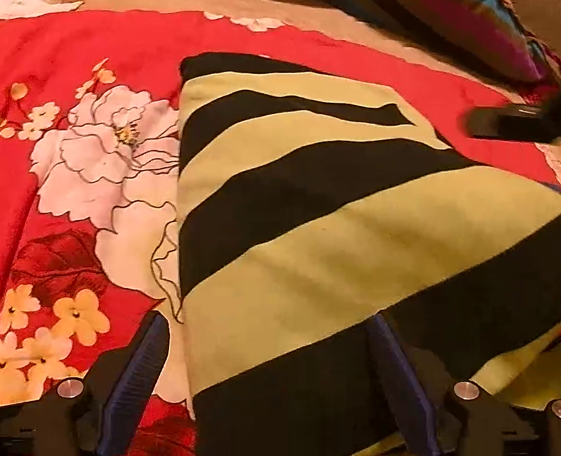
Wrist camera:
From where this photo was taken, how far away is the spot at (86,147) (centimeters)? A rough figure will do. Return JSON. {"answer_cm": 22}
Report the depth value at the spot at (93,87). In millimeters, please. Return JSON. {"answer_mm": 263}
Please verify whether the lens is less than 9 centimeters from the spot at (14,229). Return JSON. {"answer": false}
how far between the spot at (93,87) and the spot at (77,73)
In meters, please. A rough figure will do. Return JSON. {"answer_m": 0.03}
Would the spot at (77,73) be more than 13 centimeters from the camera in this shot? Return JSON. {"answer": true}
